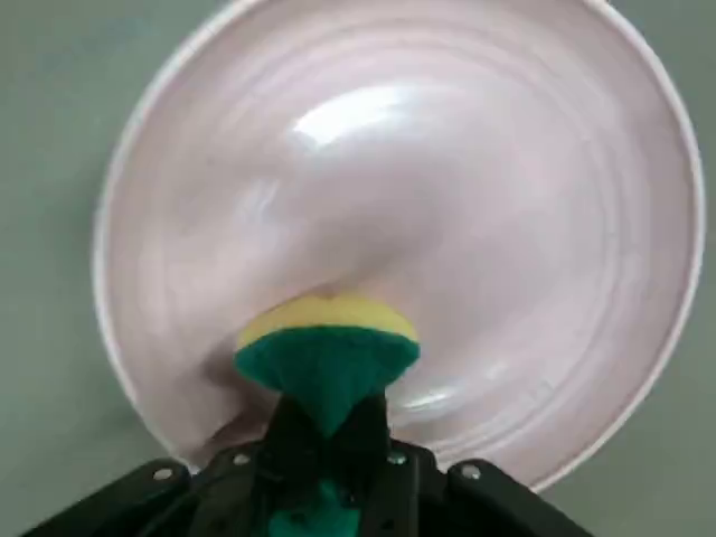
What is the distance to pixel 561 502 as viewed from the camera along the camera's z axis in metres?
0.205

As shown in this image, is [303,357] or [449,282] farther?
[449,282]

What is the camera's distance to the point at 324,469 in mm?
110

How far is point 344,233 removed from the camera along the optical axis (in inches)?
5.97

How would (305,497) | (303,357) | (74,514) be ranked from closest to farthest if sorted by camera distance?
(74,514)
(305,497)
(303,357)

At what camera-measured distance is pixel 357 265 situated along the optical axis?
0.155m

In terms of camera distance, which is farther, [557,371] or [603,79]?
[557,371]

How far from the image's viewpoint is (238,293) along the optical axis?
151 mm

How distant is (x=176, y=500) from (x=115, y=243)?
79 millimetres

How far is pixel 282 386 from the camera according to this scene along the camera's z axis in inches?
5.17

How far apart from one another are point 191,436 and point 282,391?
0.157 ft

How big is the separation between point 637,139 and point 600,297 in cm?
5.8

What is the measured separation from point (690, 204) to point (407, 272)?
0.327ft

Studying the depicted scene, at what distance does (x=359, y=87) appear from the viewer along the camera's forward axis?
5.46 inches

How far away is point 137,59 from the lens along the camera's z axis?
0.131m

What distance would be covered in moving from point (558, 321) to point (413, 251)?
0.215ft

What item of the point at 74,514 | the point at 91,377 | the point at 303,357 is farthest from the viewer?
the point at 91,377

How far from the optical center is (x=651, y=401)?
0.646 ft

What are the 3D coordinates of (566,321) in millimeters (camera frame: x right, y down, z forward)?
(80, 19, 169)

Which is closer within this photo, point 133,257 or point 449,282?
point 133,257

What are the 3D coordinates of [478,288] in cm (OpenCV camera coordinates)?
(4.4, 0.6, 16.3)

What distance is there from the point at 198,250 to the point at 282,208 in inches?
1.23

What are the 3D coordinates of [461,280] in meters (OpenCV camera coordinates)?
(0.037, 0.003, 0.162)
